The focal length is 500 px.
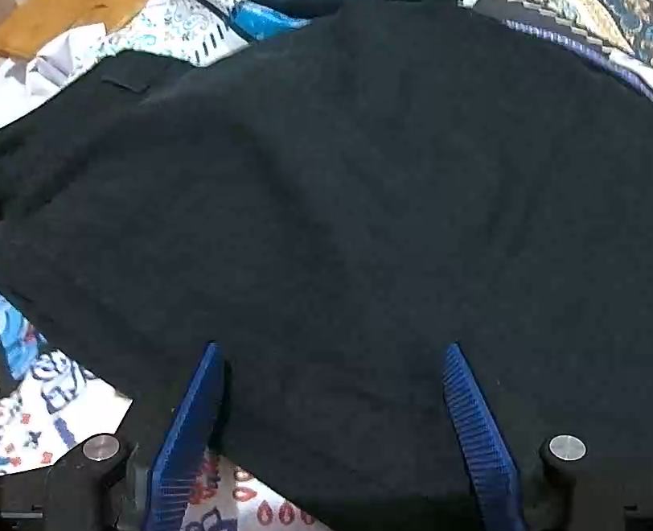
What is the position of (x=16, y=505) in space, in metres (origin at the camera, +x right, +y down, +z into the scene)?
(-0.052, 0.042, 0.065)

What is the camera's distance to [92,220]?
18.7cm

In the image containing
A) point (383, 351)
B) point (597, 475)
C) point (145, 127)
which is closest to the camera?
point (597, 475)

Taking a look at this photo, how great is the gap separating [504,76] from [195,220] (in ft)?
0.460

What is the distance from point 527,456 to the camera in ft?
0.249

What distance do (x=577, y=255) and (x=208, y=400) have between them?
0.384 ft

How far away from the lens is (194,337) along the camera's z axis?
0.472 feet

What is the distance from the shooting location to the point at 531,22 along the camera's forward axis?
233 mm

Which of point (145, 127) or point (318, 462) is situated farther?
point (145, 127)

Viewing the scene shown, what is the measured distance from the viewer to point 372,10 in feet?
0.774

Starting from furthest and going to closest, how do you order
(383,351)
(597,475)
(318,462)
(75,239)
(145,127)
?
(145,127), (75,239), (383,351), (318,462), (597,475)

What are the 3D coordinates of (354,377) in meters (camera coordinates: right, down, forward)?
(0.007, 0.030, 0.130)

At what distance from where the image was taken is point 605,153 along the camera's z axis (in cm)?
16.2

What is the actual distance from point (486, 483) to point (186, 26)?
43.5 cm

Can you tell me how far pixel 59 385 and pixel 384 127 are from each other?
0.151 meters

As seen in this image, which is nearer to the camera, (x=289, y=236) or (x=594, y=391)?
(x=594, y=391)

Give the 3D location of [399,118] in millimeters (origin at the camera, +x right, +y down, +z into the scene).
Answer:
(29, -58, 190)

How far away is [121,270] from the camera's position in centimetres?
16.7

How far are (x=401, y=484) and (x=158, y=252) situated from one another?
0.113m

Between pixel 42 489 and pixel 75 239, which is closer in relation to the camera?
pixel 42 489

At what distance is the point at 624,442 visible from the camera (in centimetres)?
10.7

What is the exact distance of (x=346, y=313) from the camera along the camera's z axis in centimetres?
14.3

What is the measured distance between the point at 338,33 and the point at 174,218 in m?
0.132
